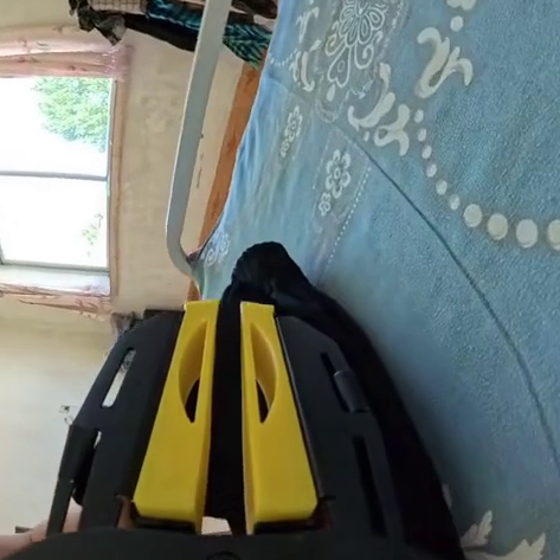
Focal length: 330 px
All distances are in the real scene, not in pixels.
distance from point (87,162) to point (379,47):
2.4 meters
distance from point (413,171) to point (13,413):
3.1 meters
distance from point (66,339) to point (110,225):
1.3 meters
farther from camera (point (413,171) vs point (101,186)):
Point (101,186)
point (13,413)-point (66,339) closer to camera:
Point (13,413)
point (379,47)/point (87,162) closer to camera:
Point (379,47)
